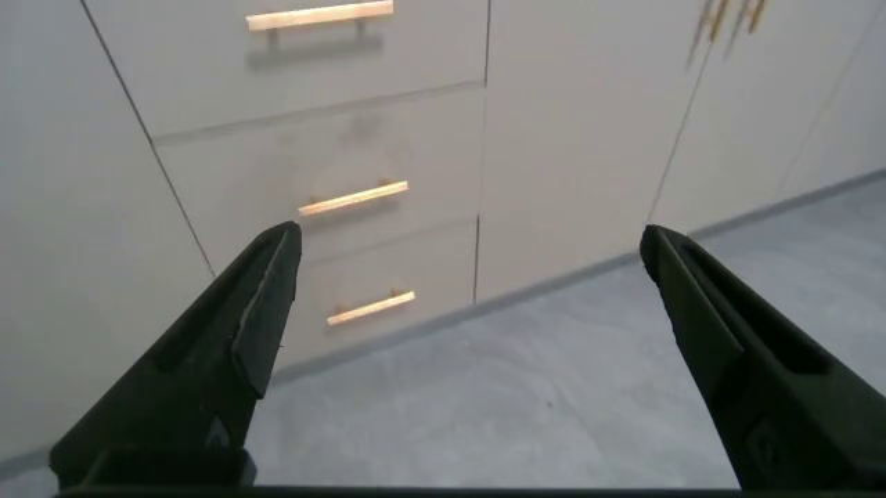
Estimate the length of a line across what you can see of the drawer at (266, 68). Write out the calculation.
True size ≈ 39.6 cm
Opposite edges: (118, 68), (483, 68)
Apparent size = 483 − 118 = 365 px
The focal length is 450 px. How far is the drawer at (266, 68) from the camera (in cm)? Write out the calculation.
Distance = focal length × true size ÷ apparent size = 450 × 39.6 ÷ 365 = 48.8 cm
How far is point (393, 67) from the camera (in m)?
0.534
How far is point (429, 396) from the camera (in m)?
0.852
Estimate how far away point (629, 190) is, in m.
0.887
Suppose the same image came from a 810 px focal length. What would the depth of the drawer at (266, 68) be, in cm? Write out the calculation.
Distance = focal length × true size ÷ apparent size = 810 × 39.6 ÷ 365 = 87.9 cm
